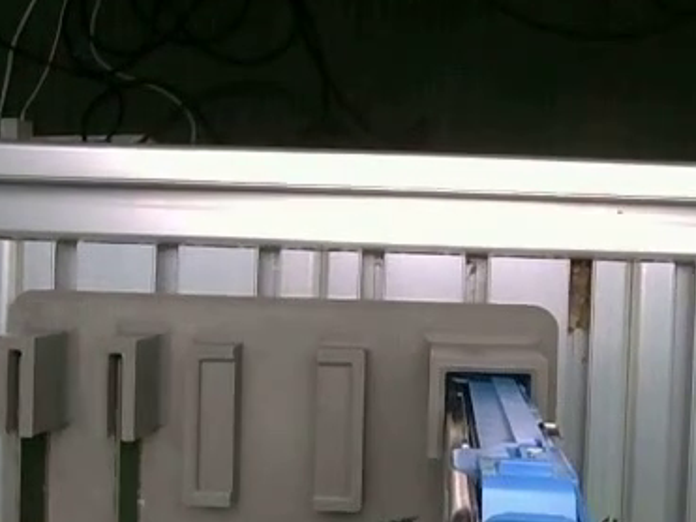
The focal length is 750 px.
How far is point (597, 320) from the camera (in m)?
0.28
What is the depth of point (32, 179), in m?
0.29
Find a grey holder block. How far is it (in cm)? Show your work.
Pixel: (214, 365)
Edge pixels: (209, 508), (214, 344)
Size in pixels = sqrt((214 - 209)^2 + (508 - 344)^2) = 164 px
Actual size: about 5.9 cm
Depth = focal length * actual size / size in pixels = 750 * 5.9 / 164 = 27.0 cm
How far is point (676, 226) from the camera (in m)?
0.28
